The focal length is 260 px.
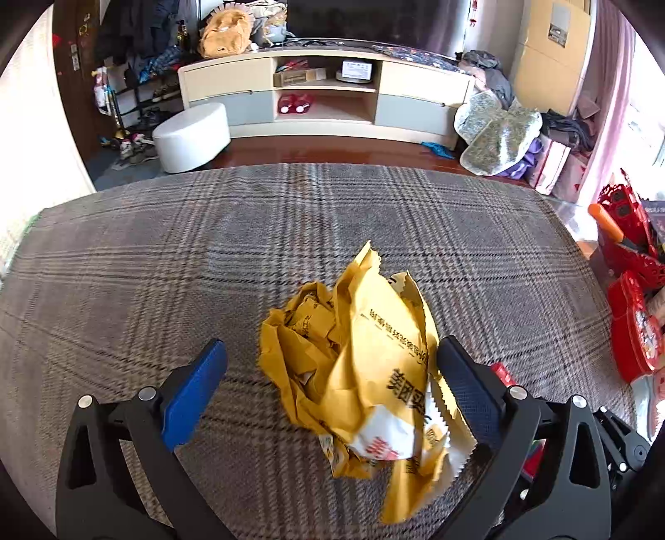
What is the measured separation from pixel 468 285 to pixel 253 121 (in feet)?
4.223

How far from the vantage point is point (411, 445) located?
0.075 meters

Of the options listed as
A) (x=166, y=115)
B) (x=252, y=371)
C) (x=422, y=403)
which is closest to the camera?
(x=422, y=403)

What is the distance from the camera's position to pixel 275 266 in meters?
0.197

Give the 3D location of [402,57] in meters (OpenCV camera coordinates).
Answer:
(0.314, -0.954, 0.840)

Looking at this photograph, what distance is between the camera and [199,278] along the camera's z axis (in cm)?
18.6

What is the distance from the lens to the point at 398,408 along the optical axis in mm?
78

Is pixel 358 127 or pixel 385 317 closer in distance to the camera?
pixel 385 317

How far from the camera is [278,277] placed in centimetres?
19.1

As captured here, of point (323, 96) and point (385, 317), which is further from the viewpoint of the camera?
point (323, 96)

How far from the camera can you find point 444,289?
7.55 inches

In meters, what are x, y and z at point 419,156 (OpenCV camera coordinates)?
(0.437, -0.561, 1.156)

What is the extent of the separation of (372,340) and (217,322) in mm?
124

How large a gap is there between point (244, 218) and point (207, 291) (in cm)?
8.3

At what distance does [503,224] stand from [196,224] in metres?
0.336

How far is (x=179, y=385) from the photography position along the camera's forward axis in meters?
0.068

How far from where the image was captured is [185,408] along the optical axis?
65 mm
